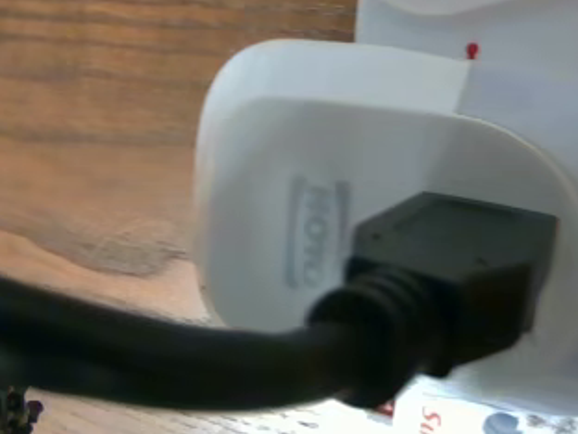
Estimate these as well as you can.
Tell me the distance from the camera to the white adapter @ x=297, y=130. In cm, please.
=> The camera is 7.9 centimeters from the white adapter @ x=297, y=130.
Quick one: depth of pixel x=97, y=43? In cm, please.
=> 16.1 centimeters, roughly.
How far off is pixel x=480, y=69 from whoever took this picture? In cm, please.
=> 7.4 centimeters.
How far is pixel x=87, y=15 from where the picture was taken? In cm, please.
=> It's 16.0 centimeters away.
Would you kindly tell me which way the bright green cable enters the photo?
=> The cable is black, entering from the left.
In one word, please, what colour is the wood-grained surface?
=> Brown
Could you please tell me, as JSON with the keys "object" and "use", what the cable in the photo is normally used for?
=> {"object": "cable", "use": "carrying electrical power to a device"}
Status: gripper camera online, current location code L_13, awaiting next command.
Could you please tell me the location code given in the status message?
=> The location code is L_13.
